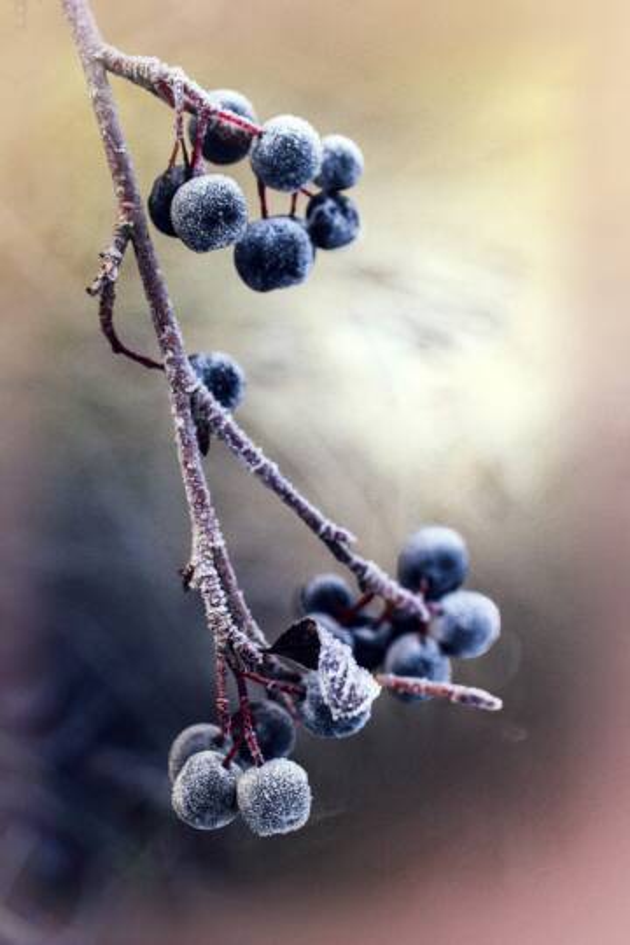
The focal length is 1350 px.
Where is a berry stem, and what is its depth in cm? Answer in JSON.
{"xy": [247, 718], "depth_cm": 15.1}
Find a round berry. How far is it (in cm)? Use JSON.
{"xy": [273, 254], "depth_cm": 16.7}
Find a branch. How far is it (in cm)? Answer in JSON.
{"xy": [440, 692], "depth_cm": 14.4}
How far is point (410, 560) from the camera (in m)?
0.188
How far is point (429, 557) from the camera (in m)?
0.187
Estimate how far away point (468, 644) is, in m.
0.181
